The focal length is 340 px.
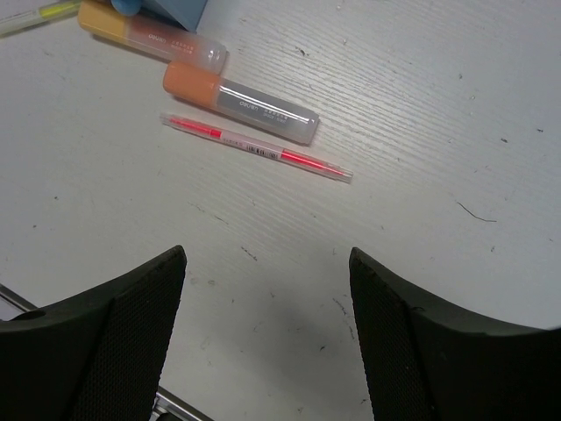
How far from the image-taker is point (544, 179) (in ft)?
0.733

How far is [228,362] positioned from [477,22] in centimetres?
30.6

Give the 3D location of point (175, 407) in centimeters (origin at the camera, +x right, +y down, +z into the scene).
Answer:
(-9.1, 16.5, 29.3)

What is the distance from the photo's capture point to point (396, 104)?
237 mm

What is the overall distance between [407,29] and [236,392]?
0.991 feet

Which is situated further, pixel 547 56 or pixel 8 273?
pixel 8 273

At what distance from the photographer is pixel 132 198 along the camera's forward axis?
11.08 inches

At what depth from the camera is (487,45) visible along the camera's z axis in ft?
0.730

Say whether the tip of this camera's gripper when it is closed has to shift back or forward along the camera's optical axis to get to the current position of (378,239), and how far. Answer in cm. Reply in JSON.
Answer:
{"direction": "forward", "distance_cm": 9.8}

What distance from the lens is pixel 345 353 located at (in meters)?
0.260

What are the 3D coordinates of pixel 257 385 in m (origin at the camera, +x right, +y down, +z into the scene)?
(-0.019, 0.137, 0.276)

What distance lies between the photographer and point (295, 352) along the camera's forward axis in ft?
0.877

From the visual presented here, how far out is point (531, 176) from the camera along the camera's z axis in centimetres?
22.5

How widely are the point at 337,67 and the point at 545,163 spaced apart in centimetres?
15.2

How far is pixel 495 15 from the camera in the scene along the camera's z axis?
220mm

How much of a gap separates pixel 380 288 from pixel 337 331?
0.560ft

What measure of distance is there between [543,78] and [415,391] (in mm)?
236

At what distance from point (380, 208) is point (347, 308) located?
0.078 metres

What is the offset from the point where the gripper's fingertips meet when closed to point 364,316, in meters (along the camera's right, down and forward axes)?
(0.036, 0.019, -0.027)

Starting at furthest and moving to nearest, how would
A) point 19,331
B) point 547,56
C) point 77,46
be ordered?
point 77,46, point 547,56, point 19,331

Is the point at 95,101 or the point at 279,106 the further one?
the point at 95,101

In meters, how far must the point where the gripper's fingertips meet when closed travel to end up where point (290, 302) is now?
0.126

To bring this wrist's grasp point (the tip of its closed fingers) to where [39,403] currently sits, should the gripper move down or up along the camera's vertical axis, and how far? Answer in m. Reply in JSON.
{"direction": "down", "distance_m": 0.018}

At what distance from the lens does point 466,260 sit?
237mm

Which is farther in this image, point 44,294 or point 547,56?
point 44,294

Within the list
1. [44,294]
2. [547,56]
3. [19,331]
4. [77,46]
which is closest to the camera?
[19,331]

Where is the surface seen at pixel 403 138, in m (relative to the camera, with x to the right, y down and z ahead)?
(0.085, -0.054, 0.238)
